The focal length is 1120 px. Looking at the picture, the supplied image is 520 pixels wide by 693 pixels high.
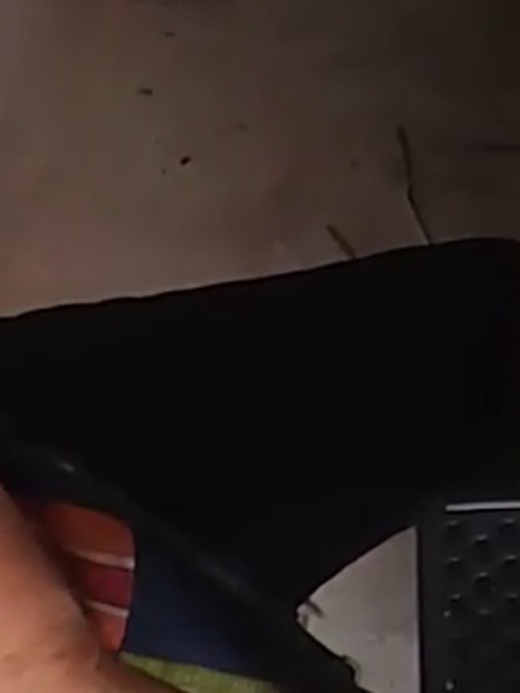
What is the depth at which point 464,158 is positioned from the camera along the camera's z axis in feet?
3.488

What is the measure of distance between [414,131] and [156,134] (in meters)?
0.252

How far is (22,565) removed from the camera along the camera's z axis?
10.63 inches

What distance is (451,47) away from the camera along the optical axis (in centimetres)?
108.8

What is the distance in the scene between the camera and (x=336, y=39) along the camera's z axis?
1.145 m

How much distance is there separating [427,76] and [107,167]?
0.324 metres

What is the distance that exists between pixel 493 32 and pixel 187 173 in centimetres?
32.5

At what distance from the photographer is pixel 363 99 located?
1.107 m

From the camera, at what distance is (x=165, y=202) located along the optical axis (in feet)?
3.680

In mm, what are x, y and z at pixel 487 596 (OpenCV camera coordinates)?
(72, 79, 349)

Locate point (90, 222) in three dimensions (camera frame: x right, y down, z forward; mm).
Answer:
(-165, -121, 1132)

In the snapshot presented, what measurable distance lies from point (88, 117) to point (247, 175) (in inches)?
6.53

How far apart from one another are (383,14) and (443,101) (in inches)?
5.10

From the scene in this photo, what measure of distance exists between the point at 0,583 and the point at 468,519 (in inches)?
6.18

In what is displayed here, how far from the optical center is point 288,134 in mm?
1110

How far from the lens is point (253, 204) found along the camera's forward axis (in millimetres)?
1115

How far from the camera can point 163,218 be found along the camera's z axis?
1125mm

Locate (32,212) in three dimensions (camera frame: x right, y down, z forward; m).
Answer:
(-0.222, -0.131, 1.138)
